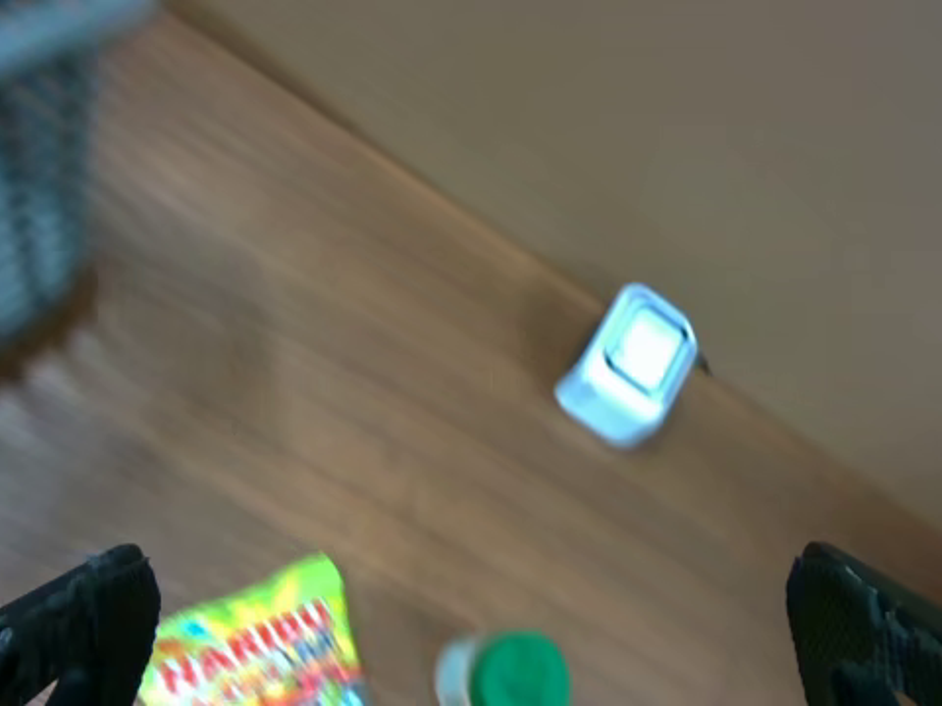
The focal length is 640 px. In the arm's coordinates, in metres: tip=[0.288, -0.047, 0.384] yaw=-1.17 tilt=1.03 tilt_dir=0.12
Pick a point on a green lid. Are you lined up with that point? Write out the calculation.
Green lid: at (521, 677)
Spot straight below the gripper: (217, 676)
Gap right in the picture ≈ 0.180 m
Gap up in the picture ≈ 0.002 m
Picture right, in the arm's axes = (cos(yaw), sin(yaw)) = (cos(-1.17), sin(-1.17)) = (0.390, -0.921)
Picture up, in the arm's axes = (-sin(yaw), cos(yaw)) = (0.921, 0.390)
Move = gap right · picture right + gap up · picture up = 0.180 · (0.390, -0.921) + 0.002 · (0.921, 0.390) = (0.072, -0.165) m
New position = tip + move = (0.288, -0.047) + (0.072, -0.165) = (0.360, -0.212) m
Distance to move = √(0.072² + (-0.165)²) = 0.180 m
Lined up (within 0.02 m)? 0.180 ≥ 0.02, so no
